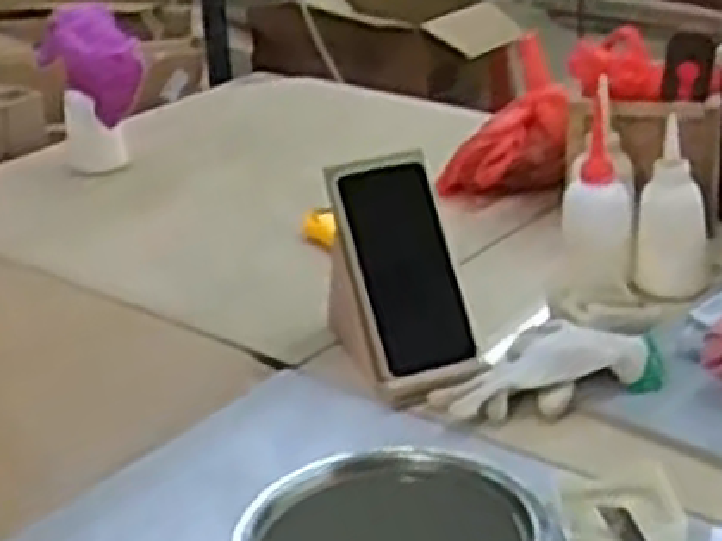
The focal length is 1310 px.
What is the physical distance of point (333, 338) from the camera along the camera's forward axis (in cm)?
108.5

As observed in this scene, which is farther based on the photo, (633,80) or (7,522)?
(633,80)

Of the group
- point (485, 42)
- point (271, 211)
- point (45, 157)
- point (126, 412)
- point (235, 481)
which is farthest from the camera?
point (485, 42)

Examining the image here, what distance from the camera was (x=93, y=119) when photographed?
1474 millimetres

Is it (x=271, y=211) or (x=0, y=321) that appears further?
(x=271, y=211)

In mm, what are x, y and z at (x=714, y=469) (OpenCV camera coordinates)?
(240, 135, 878)

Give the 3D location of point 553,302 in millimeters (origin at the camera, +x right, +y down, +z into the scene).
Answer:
(165, 27, 1109)

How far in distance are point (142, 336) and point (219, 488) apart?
0.270 m

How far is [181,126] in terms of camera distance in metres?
1.578

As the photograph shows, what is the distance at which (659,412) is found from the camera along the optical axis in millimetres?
969

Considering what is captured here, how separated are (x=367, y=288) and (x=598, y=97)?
0.300m

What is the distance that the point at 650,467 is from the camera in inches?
34.47

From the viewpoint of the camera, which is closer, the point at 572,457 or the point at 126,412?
the point at 572,457

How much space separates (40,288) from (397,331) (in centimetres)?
36.4

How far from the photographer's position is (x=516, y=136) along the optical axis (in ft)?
4.517

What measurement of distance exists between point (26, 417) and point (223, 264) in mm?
334

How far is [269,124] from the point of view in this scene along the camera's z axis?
1539 mm

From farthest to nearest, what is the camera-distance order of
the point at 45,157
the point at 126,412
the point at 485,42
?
the point at 485,42 → the point at 45,157 → the point at 126,412

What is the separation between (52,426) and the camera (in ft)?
3.363

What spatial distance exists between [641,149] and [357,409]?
0.411 meters

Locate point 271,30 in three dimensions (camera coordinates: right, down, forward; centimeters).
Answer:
(-18.5, -49.6, 269.6)

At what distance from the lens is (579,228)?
1.139 metres

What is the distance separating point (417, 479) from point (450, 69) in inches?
82.06
